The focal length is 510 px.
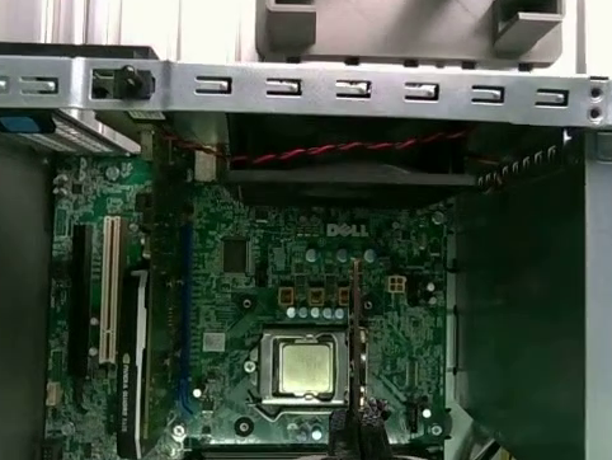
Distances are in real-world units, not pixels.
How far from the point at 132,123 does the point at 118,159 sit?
0.122m

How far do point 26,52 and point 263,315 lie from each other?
0.189 metres

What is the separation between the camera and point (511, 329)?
0.778 ft

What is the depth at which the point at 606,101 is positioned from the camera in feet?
0.534

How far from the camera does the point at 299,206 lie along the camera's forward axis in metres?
0.294

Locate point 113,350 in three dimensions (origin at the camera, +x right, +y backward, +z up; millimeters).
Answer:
(-112, -295, -70)

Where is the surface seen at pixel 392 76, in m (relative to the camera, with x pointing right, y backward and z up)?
(0.028, -0.160, 0.049)

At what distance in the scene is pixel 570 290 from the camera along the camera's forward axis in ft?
0.603

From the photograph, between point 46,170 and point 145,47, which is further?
point 46,170

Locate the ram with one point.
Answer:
(354, 327)

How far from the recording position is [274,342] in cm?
30.6

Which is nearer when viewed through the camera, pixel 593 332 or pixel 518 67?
pixel 593 332

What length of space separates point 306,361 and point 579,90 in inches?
8.30

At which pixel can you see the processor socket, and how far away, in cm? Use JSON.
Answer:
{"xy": [305, 369], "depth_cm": 30.5}

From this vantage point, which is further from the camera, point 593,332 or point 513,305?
point 513,305

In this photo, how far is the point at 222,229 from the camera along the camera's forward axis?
0.315 meters

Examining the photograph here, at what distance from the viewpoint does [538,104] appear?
163 mm

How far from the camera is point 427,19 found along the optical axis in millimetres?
332

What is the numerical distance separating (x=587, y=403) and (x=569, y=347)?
0.81 inches
